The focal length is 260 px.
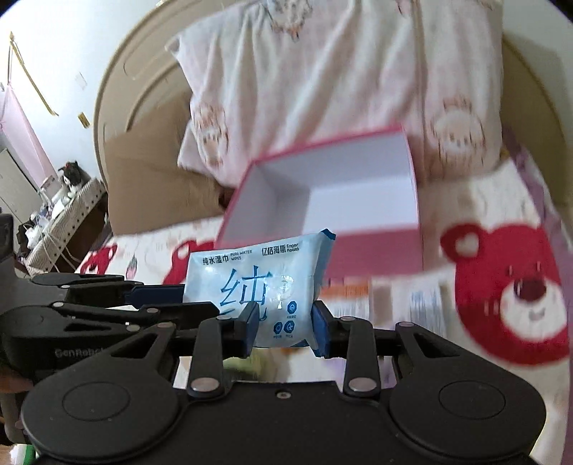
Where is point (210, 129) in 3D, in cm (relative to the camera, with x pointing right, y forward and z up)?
(-15.1, 49.4, 24.4)

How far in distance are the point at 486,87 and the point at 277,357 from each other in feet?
1.671

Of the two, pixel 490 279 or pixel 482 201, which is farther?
pixel 482 201

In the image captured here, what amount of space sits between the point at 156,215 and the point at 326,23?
0.629 metres

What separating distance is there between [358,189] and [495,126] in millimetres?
276

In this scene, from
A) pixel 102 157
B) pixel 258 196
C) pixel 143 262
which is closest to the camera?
pixel 258 196

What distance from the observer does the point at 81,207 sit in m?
1.191

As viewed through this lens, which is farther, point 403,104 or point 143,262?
point 143,262

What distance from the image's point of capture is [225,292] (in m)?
0.162

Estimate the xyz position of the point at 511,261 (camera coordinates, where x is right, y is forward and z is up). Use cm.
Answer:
(29.4, 25.3, -1.6)

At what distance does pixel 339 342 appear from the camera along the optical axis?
0.091 meters

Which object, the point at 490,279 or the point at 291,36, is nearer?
the point at 490,279

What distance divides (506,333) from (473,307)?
56 millimetres

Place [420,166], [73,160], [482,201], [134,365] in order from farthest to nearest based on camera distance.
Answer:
[73,160] → [420,166] → [482,201] → [134,365]

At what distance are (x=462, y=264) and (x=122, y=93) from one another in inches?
39.13

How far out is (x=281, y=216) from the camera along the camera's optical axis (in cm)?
51.7

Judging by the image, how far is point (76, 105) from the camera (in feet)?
2.733

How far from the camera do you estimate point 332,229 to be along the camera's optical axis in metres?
0.436

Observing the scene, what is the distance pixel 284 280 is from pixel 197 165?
1.633 ft

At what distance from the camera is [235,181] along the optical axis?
0.554 metres

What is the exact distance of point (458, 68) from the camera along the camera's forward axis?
26.3cm

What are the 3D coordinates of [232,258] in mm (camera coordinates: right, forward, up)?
(-33, 167, -6)

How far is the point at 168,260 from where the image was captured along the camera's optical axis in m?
0.609
